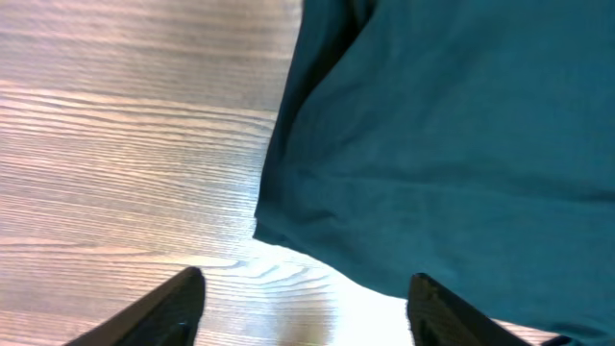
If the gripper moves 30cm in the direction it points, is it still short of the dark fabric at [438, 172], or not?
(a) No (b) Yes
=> (a)
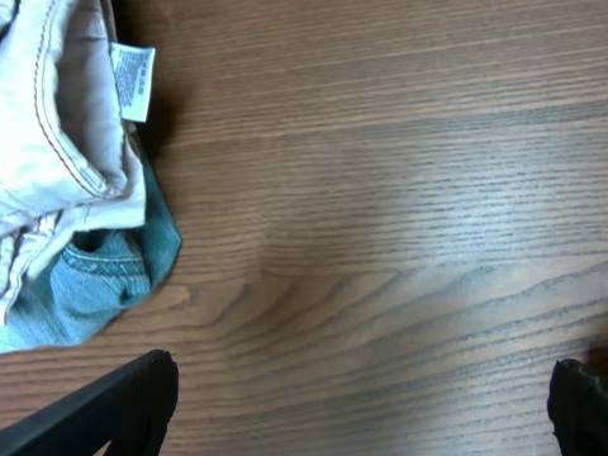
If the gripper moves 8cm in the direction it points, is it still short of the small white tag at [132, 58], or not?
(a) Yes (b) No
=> (a)
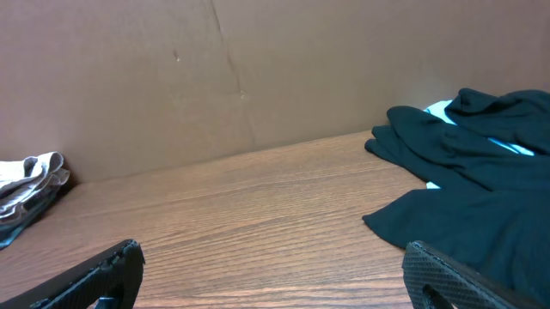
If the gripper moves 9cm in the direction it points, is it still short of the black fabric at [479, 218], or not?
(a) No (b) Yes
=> (b)
